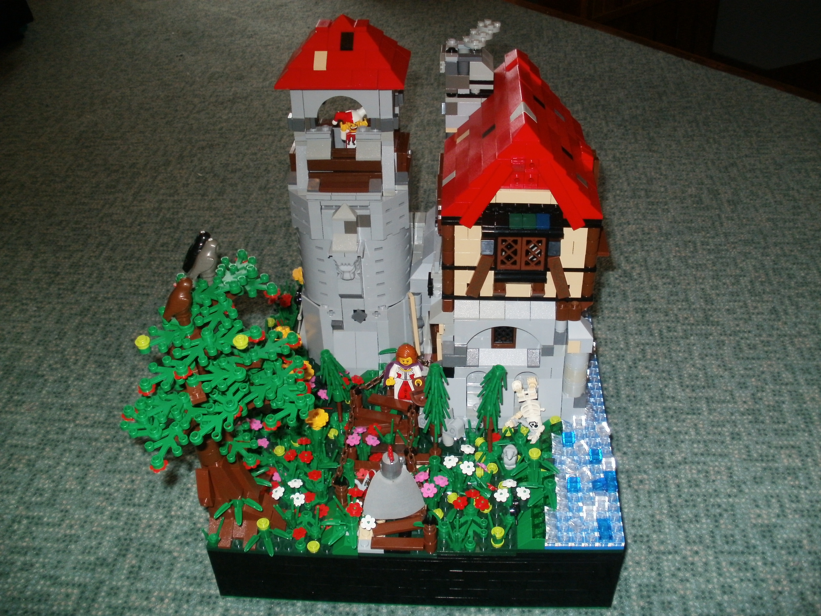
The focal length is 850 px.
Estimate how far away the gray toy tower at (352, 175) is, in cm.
60.1
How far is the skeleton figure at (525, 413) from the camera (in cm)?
58.0
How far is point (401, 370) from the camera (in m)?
0.59
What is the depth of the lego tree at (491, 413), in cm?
55.5
